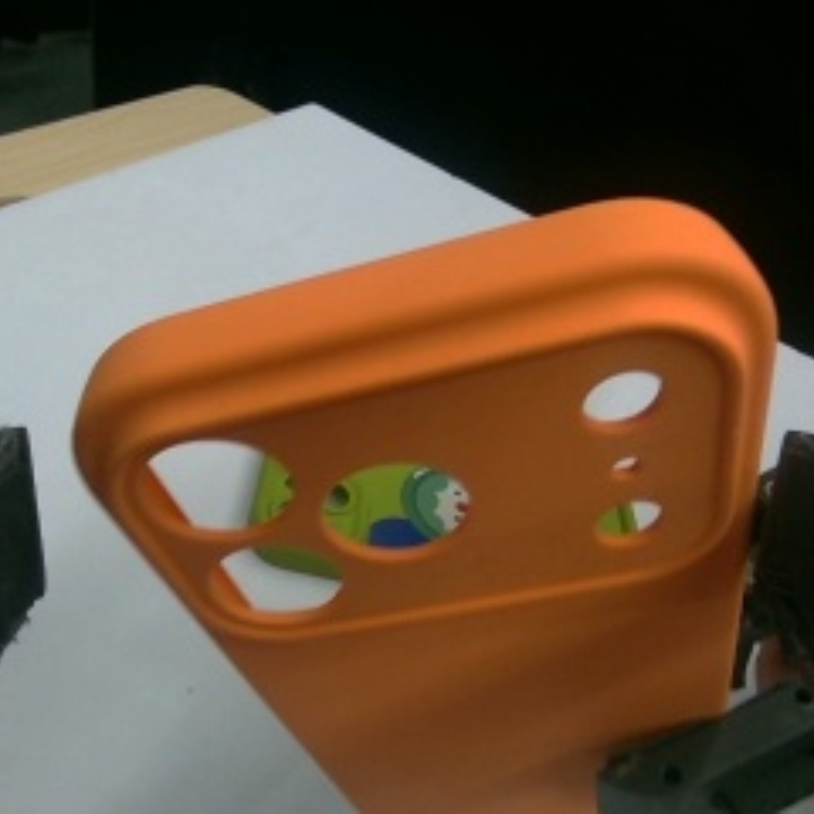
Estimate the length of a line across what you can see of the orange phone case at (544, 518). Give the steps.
Physical span ~ 7.4 cm
Edges: (192, 613), (759, 460)
Apparent span = sqrt((759 - 192)**2 + (613 - 460)**2) = 587 px
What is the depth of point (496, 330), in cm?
7.1
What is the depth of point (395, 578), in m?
0.10
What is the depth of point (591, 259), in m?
0.07
